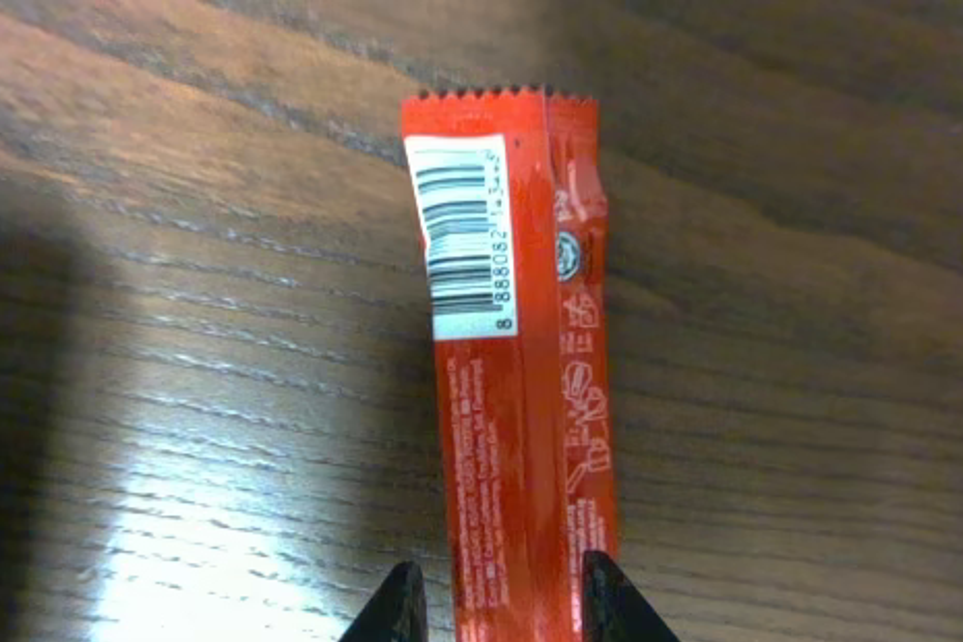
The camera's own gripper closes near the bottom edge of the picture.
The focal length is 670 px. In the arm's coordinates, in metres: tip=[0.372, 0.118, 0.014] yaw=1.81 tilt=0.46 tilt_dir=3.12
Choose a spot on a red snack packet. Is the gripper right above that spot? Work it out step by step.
Red snack packet: at (500, 143)
Where the gripper would land: (476, 589)
Error right in the image ≈ 0.003 m
Error up in the image ≈ 0.071 m
Image right, in the arm's axes = (cos(yaw), sin(yaw)) = (cos(1.81), sin(1.81)) = (-0.237, 0.972)
Image up, in the arm's axes = (-sin(yaw), cos(yaw)) = (-0.972, -0.237)
Move = error right · image right + error up · image up = 0.003 · (-0.237, 0.972) + 0.071 · (-0.972, -0.237) = (-0.070, -0.014) m
Goal = tip + move = (0.372, 0.118) + (-0.070, -0.014) = (0.302, 0.104) m
Length of the move = √((-0.070)² + (-0.014)²) = 0.071 m
Lined up (within 0.02 m)? 0.071 ≥ 0.02, so no
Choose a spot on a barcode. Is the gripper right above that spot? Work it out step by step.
Barcode: at (458, 164)
Where the gripper would land: (476, 589)
Error right in the image ≈ -0.003 m
Error up in the image ≈ 0.068 m
Image right, in the arm's axes = (cos(yaw), sin(yaw)) = (cos(1.81), sin(1.81)) = (-0.237, 0.972)
Image up, in the arm's axes = (-sin(yaw), cos(yaw)) = (-0.972, -0.237)
Move = error right · image right + error up · image up = -0.003 · (-0.237, 0.972) + 0.068 · (-0.972, -0.237) = (-0.065, -0.019) m
Goal = tip + move = (0.372, 0.118) + (-0.065, -0.019) = (0.307, 0.099) m
Length of the move = √((-0.065)² + (-0.019)²) = 0.068 m
Lined up (within 0.02 m)? 0.068 ≥ 0.02, so no
